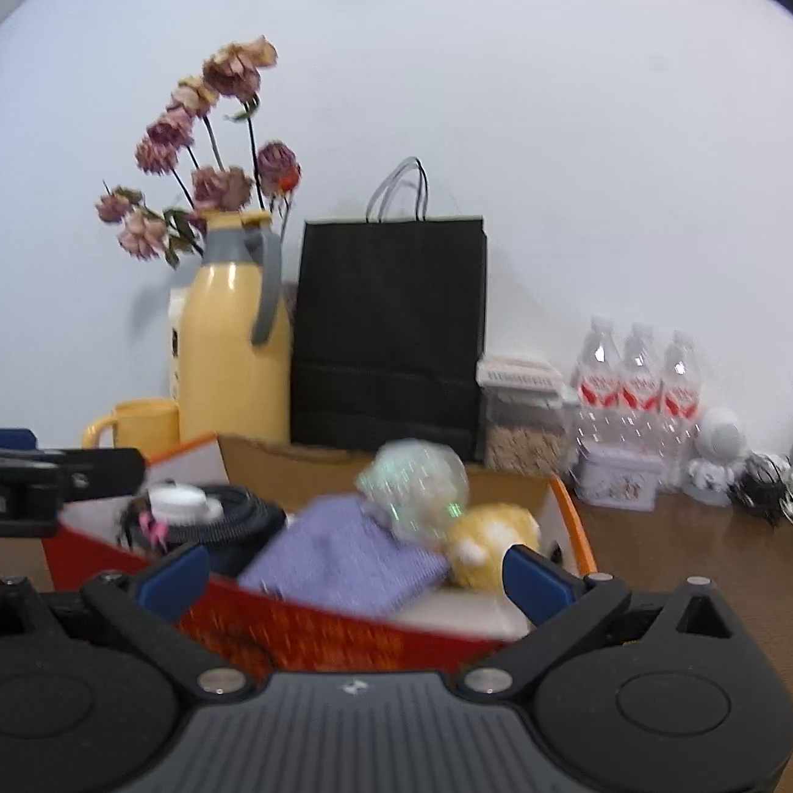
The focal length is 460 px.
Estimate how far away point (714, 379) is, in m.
0.513
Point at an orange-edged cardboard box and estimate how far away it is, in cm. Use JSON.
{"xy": [351, 645], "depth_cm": 18.1}
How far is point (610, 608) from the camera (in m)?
0.072
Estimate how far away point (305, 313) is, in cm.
60.1
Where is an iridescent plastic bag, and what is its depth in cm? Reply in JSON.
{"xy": [415, 480], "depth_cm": 25.9}
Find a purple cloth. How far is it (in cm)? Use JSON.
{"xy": [333, 560], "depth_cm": 25.5}
